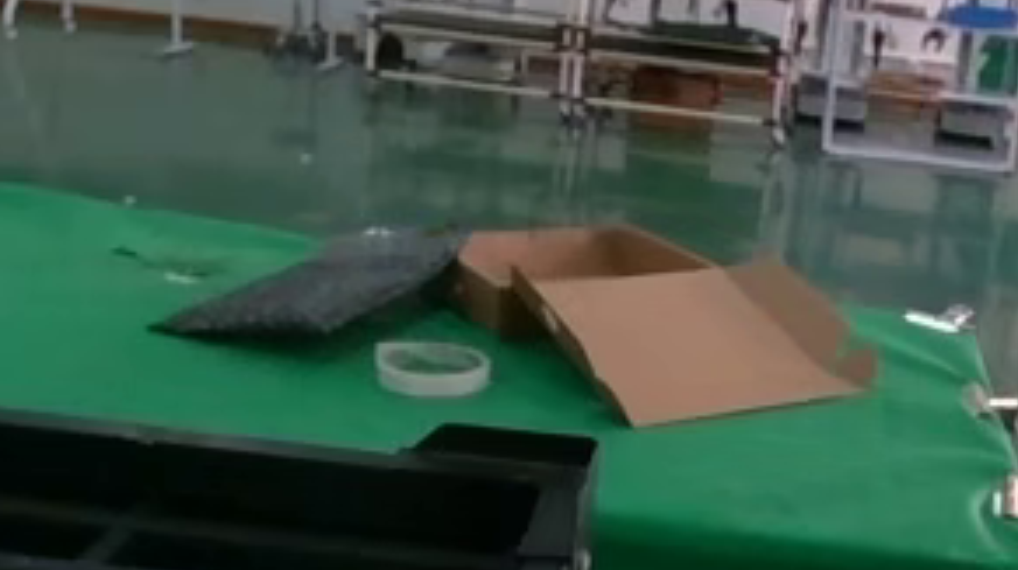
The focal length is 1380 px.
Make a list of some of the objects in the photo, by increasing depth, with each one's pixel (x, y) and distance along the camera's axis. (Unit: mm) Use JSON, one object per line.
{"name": "roll of clear tape", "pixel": [404, 368], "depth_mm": 1093}
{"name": "open cardboard box", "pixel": [666, 333], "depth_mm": 1179}

